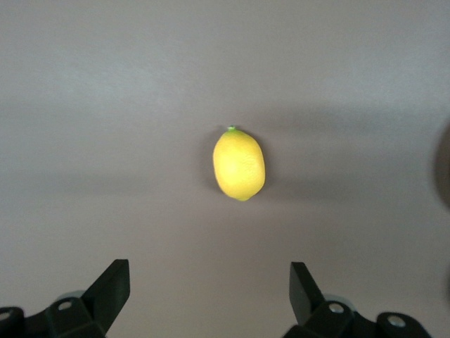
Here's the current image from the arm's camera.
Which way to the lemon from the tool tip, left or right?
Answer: right
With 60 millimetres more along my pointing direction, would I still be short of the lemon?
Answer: yes
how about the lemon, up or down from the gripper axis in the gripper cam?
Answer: up
